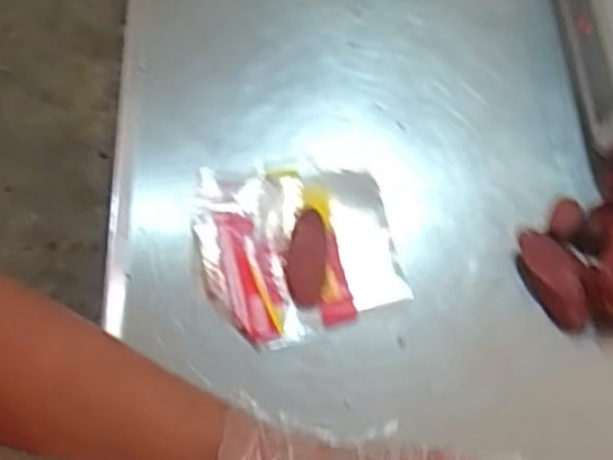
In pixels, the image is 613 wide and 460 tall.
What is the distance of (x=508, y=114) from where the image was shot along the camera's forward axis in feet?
2.716

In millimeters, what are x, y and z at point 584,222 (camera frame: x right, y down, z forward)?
(268, -7, 744)

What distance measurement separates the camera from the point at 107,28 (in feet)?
6.197

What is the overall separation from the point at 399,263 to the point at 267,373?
16.5 cm

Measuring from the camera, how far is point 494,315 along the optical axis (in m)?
0.723

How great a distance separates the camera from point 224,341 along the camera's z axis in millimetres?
724

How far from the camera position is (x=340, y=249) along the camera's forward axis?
2.426 ft

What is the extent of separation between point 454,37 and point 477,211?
0.702ft

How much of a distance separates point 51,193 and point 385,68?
0.981 metres

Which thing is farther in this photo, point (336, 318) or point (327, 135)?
point (327, 135)

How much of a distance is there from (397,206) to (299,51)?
8.67 inches

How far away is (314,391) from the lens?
692 millimetres

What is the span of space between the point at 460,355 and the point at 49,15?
1533 mm

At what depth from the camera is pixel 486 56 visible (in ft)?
2.804

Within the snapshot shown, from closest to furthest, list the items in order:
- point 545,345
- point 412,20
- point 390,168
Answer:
point 545,345, point 390,168, point 412,20

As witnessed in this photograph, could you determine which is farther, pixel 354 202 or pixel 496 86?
pixel 496 86

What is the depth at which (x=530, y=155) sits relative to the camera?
0.808 meters

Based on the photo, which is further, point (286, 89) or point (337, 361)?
point (286, 89)

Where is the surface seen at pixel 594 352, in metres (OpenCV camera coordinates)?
(0.264, 0.112, 0.706)

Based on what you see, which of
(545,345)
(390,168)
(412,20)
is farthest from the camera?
(412,20)

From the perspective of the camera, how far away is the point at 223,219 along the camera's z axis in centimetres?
76.3

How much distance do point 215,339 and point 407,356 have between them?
17.7 centimetres

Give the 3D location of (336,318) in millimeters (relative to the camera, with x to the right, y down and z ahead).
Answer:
(28, 82, 727)
